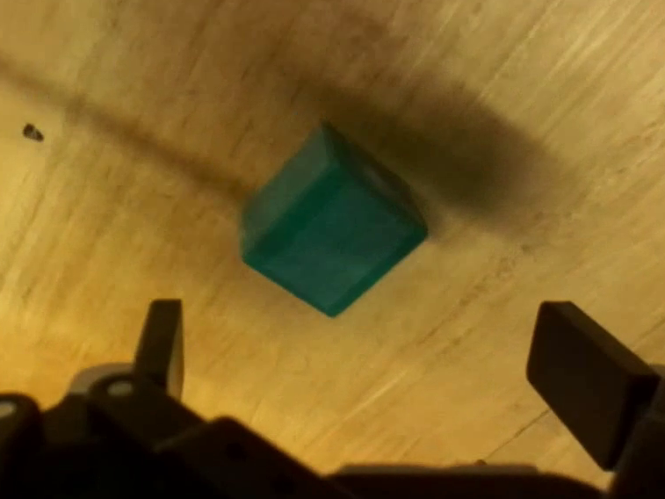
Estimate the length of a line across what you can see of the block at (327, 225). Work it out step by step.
Actual size ≈ 4.3 cm
Edges: (274, 175), (382, 276)
Apparent size = √((382 − 274)² + (276 − 175)²) = 148 px
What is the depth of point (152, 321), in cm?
14.2
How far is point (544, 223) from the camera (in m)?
0.200
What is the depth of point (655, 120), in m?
0.180
